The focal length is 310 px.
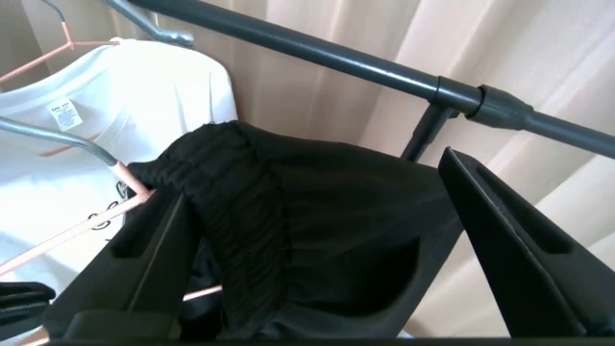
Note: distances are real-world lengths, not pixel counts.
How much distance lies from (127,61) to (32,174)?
0.693 feet

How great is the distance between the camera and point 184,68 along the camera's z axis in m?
0.49

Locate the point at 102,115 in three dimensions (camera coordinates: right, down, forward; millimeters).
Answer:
(-291, -83, 449)

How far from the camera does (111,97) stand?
0.45 m

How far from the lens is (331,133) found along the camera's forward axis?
59.2cm

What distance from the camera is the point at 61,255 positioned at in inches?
19.53

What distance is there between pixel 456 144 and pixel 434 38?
7.43 inches

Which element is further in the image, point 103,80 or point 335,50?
point 103,80

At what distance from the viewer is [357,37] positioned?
17.92 inches

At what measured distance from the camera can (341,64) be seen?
276mm

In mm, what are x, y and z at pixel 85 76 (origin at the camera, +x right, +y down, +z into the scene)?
(-288, -128, 408)

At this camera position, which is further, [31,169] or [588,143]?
[31,169]

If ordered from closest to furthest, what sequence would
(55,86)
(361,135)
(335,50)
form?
(335,50) < (55,86) < (361,135)

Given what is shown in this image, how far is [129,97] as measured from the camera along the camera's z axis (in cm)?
47.6

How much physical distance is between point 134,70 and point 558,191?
77.0cm

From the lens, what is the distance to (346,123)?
0.57 metres

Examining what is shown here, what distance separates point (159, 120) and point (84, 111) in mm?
128

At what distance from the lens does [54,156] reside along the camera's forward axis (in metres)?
0.46

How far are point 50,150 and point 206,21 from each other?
0.33 meters

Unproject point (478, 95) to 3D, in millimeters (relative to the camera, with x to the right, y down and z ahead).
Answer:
(155, -68, 271)

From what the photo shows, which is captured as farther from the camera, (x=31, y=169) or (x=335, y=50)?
(x=31, y=169)

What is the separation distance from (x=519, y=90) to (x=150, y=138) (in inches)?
24.01

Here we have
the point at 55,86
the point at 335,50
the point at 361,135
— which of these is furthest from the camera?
the point at 361,135
